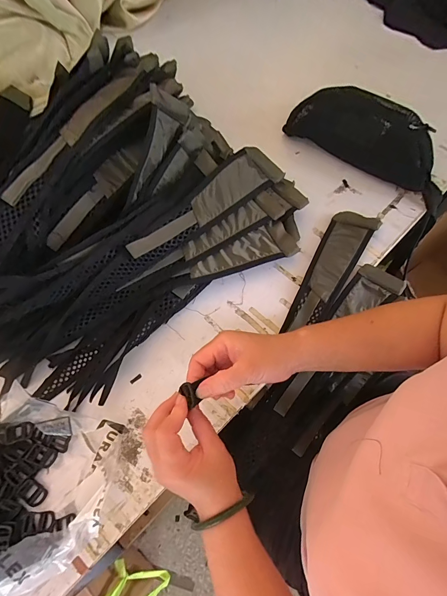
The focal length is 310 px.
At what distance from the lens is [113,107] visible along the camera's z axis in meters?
0.537

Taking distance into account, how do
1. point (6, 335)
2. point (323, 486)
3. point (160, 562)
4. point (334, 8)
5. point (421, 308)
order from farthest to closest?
point (160, 562) > point (334, 8) > point (6, 335) > point (421, 308) > point (323, 486)

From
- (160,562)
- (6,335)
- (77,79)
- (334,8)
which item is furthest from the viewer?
(160,562)

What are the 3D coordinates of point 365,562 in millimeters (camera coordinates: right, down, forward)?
(105, 197, 196)

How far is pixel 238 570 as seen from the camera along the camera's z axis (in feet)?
0.891

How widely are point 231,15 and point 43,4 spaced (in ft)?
1.581

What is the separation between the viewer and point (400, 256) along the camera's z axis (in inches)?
27.97

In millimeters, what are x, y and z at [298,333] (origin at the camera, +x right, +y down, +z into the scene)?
(88, 45, 345)

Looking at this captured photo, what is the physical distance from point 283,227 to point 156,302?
0.244m

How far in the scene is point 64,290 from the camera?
0.468 meters

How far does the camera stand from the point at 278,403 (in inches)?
18.50

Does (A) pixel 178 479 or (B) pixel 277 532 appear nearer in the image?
(A) pixel 178 479

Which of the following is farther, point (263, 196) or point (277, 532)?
point (263, 196)

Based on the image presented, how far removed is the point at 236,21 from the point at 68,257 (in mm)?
873

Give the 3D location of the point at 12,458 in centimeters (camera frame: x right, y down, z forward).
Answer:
(-28.9, 23.0, 44.4)

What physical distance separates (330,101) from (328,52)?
0.416 meters

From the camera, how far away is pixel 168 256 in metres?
0.516

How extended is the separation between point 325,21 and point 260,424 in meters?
1.009

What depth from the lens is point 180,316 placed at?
0.527 meters

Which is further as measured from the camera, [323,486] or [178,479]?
[323,486]

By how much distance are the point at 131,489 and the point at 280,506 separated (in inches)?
8.80

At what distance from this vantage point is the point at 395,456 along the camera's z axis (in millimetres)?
240

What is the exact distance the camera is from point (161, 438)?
278mm
